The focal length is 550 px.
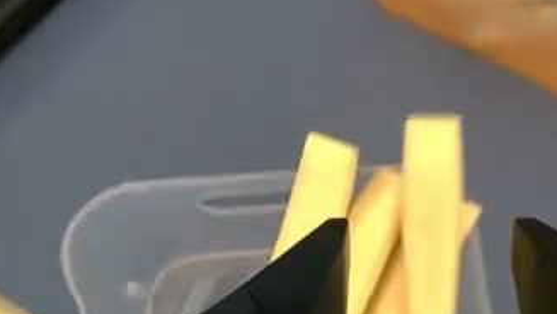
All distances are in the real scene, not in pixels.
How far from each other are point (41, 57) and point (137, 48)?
0.046 meters

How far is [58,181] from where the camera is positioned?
0.922 feet

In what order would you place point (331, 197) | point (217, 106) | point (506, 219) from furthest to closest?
point (217, 106) > point (506, 219) > point (331, 197)

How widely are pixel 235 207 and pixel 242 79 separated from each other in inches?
2.72

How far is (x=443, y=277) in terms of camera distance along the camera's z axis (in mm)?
166

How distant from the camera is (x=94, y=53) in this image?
11.97 inches

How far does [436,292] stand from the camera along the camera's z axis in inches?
6.57

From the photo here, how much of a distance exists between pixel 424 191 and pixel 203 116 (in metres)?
0.153

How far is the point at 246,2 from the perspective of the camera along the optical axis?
1.031 feet

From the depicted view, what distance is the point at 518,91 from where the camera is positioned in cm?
29.3

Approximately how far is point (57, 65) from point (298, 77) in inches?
4.81

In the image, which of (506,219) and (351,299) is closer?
(351,299)

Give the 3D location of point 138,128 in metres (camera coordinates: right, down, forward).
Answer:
(-0.067, -0.014, 0.289)

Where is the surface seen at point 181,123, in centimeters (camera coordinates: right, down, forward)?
(-4.7, -1.7, 29.0)

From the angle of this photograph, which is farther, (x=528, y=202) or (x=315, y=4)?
(x=315, y=4)

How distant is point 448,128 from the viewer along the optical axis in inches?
6.76

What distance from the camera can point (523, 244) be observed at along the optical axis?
0.093 m

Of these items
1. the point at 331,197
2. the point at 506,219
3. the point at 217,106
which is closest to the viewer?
the point at 331,197

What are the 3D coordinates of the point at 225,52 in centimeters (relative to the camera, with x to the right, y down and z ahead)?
(-2.7, -5.6, 30.3)

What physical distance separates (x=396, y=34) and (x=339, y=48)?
34 mm

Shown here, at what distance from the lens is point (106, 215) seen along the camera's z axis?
275 mm

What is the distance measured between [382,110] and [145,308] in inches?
5.86

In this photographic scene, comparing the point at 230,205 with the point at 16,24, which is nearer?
the point at 230,205
